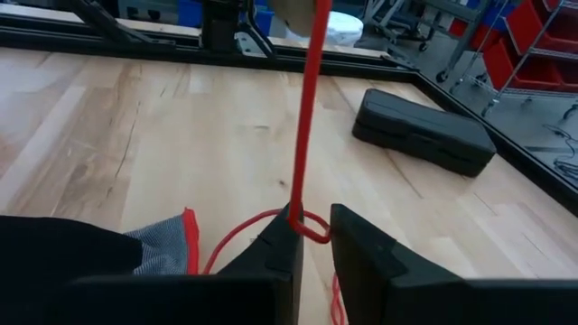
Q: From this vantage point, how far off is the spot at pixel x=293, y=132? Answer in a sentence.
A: From the viewpoint of this photo, the spot at pixel x=293, y=132 is 34 cm away.
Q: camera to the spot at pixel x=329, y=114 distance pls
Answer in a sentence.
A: The spot at pixel x=329, y=114 has a depth from the camera of 40 cm.
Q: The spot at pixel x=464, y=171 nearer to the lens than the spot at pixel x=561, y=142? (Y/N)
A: Y
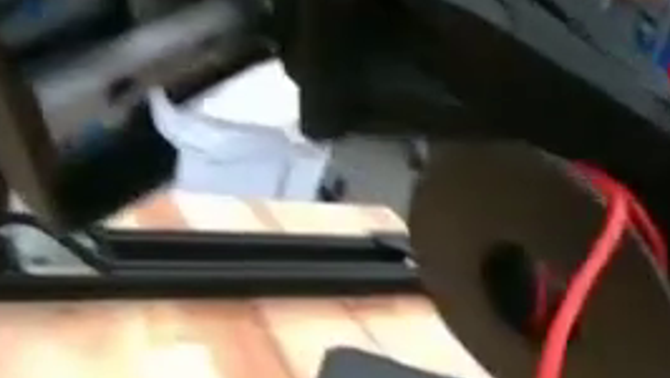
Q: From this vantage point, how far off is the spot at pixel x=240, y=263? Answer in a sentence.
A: From the viewpoint of this photo, the spot at pixel x=240, y=263 is 63 cm away.
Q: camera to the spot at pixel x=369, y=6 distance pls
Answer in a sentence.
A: The spot at pixel x=369, y=6 has a depth from the camera of 17 cm.
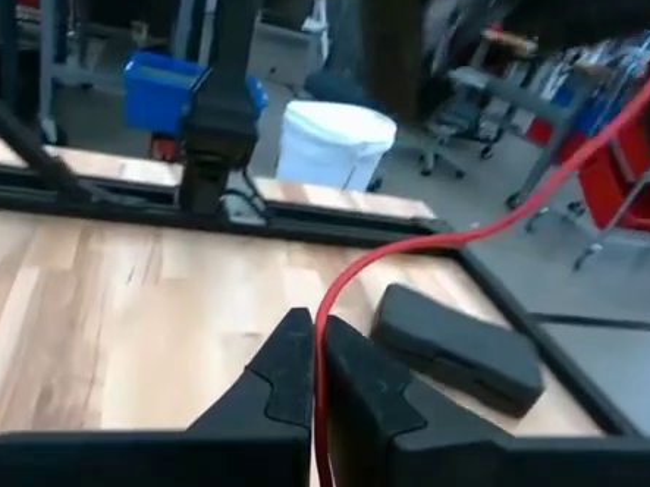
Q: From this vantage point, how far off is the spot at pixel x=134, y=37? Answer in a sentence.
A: From the viewpoint of this photo, the spot at pixel x=134, y=37 is 273 cm away.
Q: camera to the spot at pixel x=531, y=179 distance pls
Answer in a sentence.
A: The spot at pixel x=531, y=179 has a depth from the camera of 333 cm.
